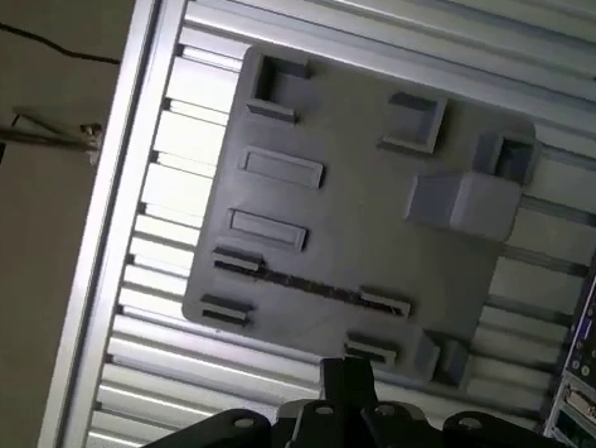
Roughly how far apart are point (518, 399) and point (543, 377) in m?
0.026

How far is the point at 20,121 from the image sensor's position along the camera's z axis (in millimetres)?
1157

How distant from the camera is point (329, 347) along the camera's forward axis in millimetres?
368

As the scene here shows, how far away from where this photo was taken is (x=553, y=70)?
1.178 feet

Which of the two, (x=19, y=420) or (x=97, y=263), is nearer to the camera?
(x=97, y=263)

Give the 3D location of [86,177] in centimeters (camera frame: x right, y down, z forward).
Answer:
(-47.3, -10.4, 112.0)

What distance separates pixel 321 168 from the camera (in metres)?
0.350

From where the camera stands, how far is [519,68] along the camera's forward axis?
1.180ft

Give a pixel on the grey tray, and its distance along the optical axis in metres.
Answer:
[342, 205], 0.361 metres

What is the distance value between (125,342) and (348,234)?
7.45 inches

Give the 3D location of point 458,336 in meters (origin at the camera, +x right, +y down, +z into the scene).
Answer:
(0.120, 0.084, 0.370)

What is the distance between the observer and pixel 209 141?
0.369 meters

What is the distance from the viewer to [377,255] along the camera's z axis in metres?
0.364

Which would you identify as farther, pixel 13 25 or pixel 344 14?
pixel 13 25

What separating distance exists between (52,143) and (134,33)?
1.301 feet

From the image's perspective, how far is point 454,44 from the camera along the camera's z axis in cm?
35.9

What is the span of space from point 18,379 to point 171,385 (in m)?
0.997

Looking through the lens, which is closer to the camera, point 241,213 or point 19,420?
point 241,213
